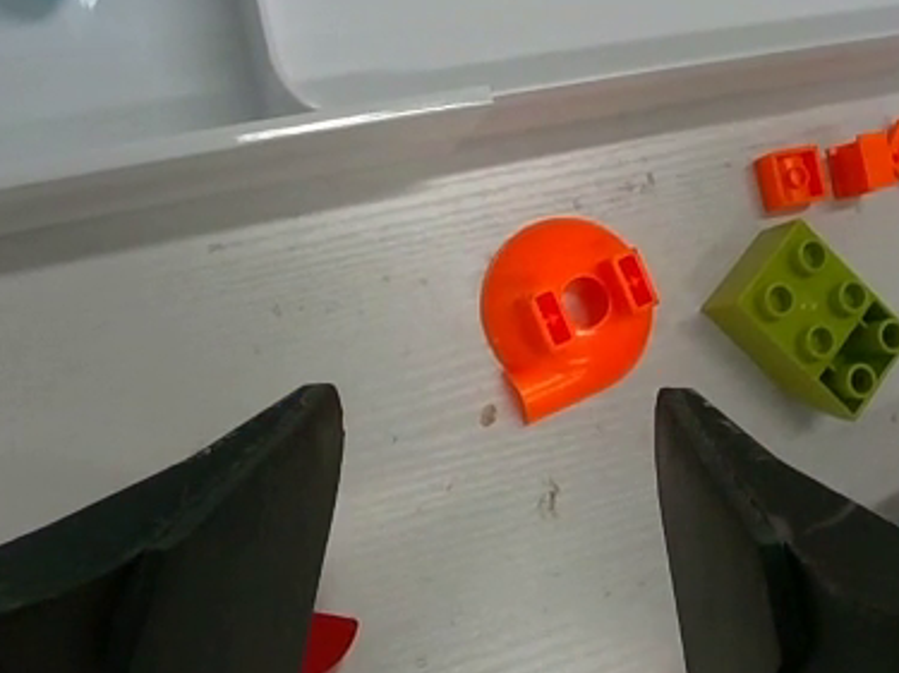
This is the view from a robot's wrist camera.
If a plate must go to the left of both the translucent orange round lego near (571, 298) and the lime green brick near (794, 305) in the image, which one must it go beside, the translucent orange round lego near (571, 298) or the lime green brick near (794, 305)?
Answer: the translucent orange round lego
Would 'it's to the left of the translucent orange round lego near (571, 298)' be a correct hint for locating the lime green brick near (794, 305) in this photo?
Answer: no
